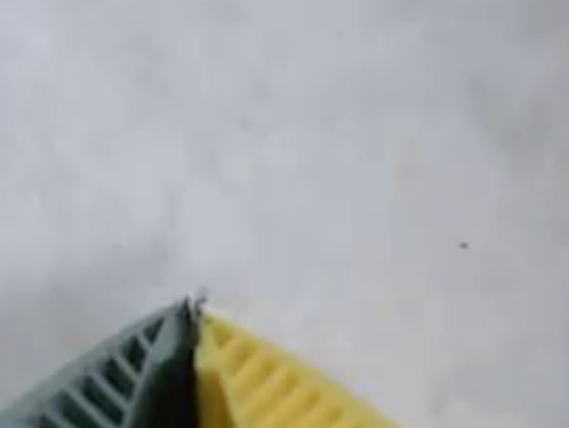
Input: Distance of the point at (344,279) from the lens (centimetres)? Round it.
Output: 15
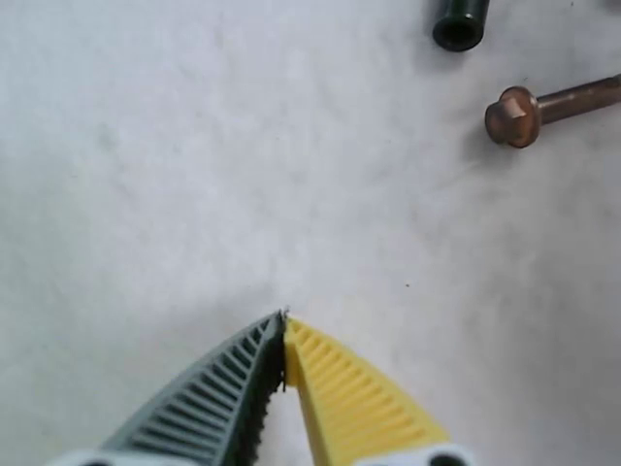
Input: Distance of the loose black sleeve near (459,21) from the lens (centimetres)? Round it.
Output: 16
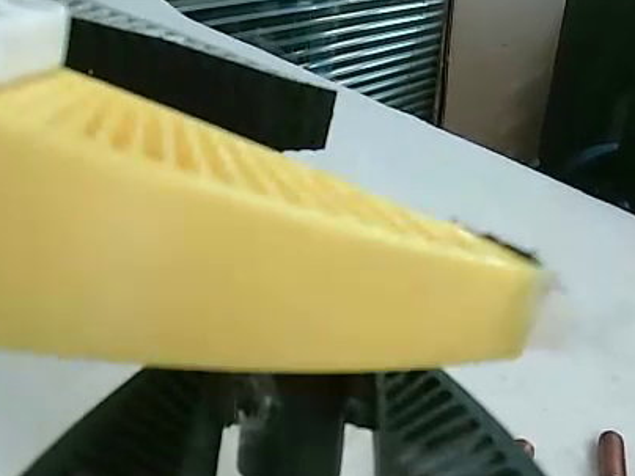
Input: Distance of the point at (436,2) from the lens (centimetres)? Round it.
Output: 140
